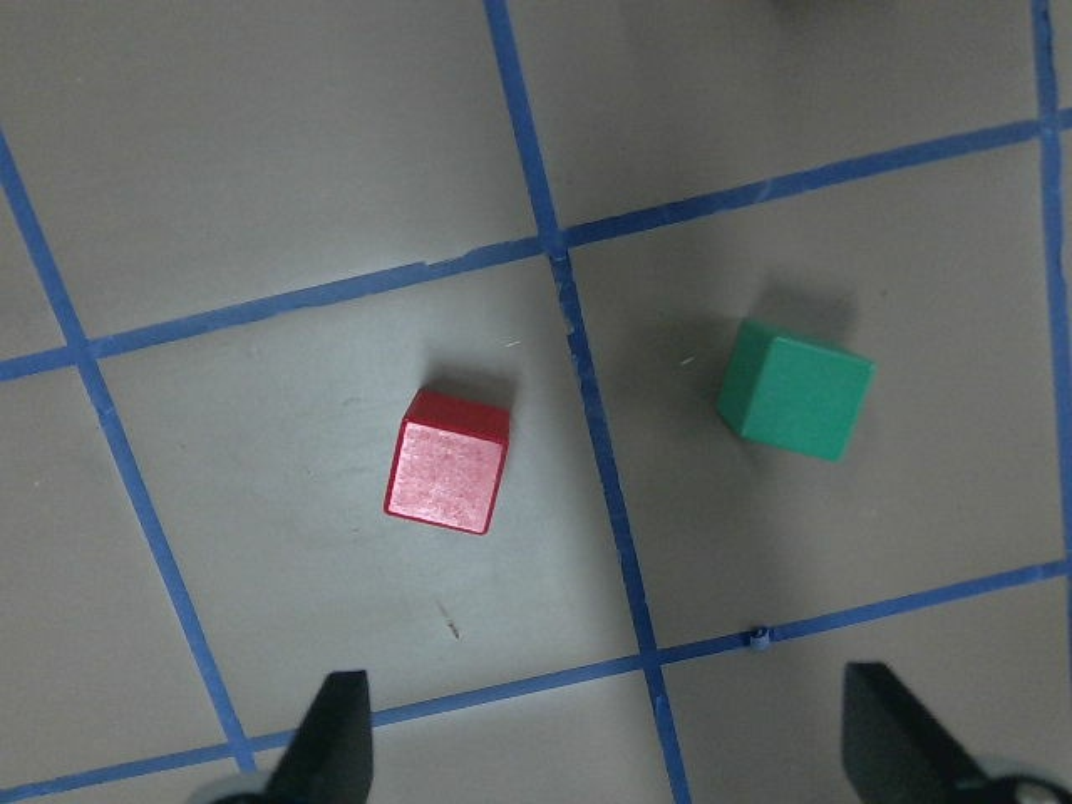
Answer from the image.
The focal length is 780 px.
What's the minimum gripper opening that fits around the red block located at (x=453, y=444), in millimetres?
48 mm.

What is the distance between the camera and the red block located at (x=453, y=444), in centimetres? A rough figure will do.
35 cm.

